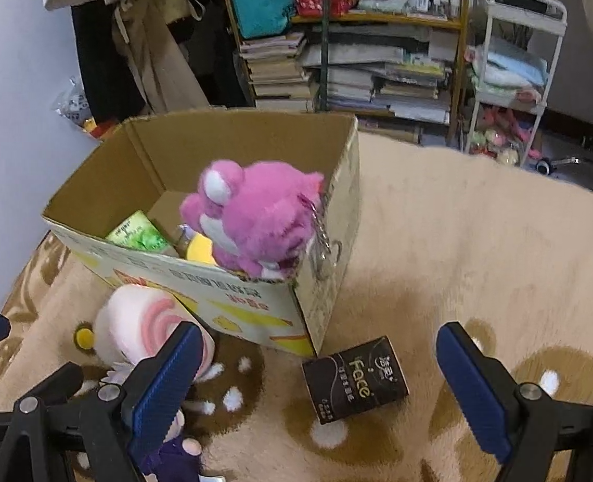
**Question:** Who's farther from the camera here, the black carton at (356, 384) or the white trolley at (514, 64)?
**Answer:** The white trolley

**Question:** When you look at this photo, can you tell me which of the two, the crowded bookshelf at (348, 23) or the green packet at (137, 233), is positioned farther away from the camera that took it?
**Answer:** The crowded bookshelf

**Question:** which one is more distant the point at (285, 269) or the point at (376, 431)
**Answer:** The point at (376, 431)

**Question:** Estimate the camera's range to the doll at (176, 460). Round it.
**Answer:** 18 cm

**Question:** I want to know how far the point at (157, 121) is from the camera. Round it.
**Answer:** 28 cm

